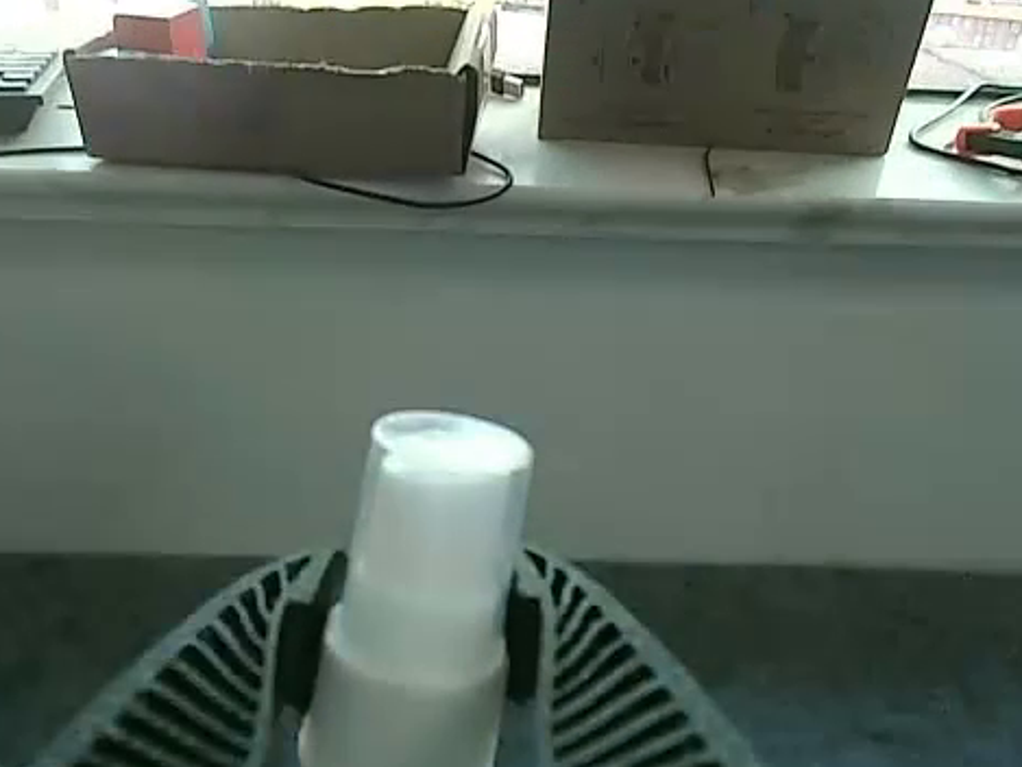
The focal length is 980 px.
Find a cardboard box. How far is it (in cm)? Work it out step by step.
Location: (301, 90)
Edge pixels: (73, 91), (484, 91)
Size in the image = 484 - 73 = 411 px
Real size: about 18.3 cm
Distance = focal length * real size / size in the image = 980 * 18.3 / 411 = 43.6 cm
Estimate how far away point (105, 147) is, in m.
0.46
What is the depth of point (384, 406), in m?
0.56
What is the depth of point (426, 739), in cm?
11.1
